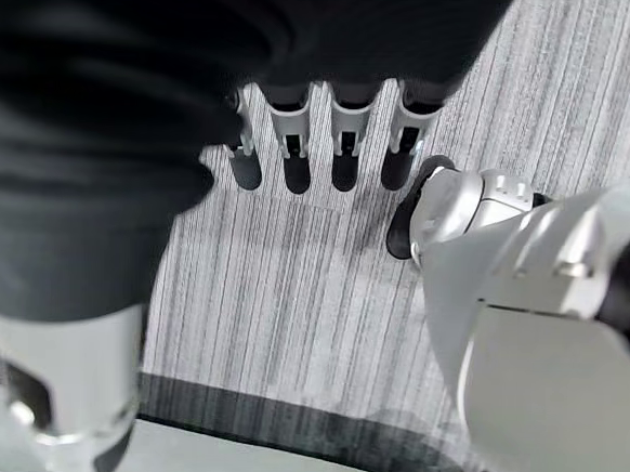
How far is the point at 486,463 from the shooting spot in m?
0.104

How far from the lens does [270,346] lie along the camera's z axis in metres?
0.629

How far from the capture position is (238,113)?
0.216ft

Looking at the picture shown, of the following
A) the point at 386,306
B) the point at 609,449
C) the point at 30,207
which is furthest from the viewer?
the point at 386,306

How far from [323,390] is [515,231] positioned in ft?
1.929

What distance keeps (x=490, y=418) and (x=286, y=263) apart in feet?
1.687

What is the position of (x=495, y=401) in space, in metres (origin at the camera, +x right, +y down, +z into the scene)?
(0.053, 0.049, 0.101)

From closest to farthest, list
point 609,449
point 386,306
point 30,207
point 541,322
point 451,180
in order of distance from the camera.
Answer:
point 30,207
point 609,449
point 541,322
point 451,180
point 386,306

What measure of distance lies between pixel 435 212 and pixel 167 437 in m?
0.599

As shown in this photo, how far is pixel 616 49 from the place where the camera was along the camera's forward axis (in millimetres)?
534

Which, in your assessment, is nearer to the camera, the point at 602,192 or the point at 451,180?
the point at 602,192

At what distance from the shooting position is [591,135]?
552 mm

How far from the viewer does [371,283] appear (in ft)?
1.986

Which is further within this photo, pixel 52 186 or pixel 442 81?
pixel 442 81

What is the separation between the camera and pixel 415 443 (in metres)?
0.646

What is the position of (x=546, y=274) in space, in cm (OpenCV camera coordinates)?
(6.5, 1.1, 9.8)

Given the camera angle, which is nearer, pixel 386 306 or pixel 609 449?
pixel 609 449

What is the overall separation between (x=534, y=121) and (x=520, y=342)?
57.6 cm

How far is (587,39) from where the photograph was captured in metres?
0.534

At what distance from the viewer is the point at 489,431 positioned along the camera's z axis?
102 mm

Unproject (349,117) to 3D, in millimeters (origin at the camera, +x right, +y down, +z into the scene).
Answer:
(13, -46, 134)

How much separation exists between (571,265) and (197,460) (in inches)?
25.52

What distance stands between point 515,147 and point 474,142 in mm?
65
